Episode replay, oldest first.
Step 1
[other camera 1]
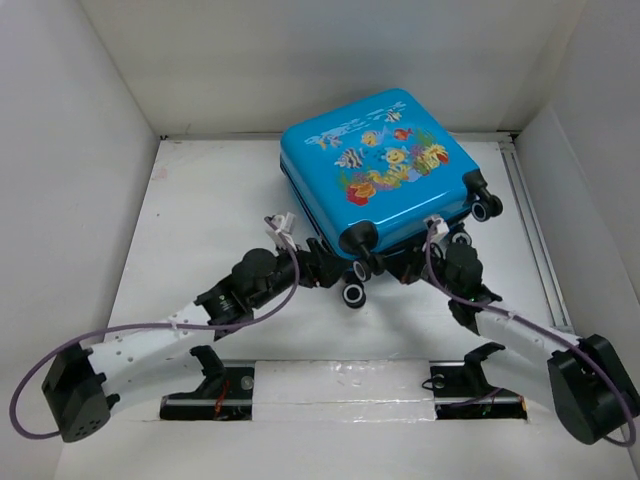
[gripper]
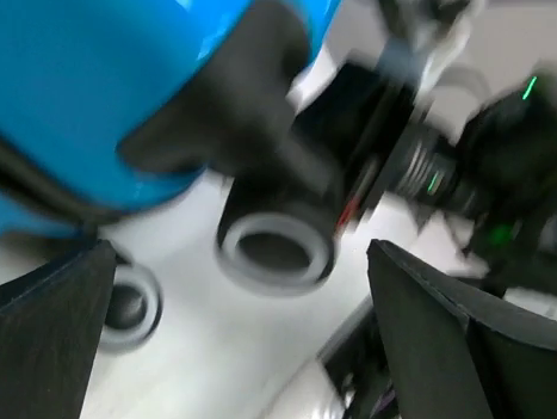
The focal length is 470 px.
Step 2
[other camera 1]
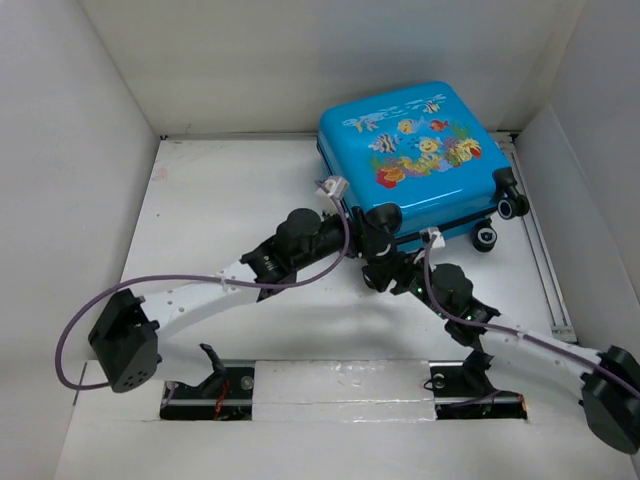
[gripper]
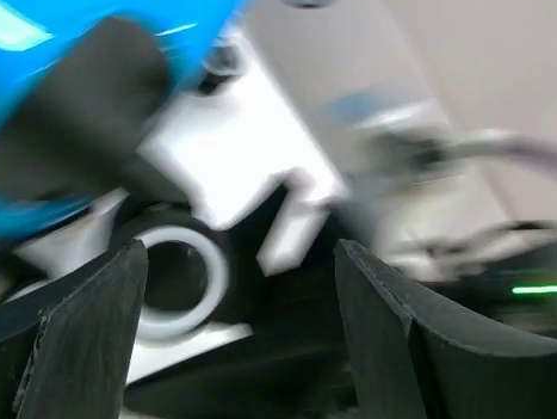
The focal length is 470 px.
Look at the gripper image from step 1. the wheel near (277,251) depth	22.1cm
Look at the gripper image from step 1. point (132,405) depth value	31.5cm
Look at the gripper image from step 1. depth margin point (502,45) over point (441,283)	53.5cm
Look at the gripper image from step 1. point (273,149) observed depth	18.6cm
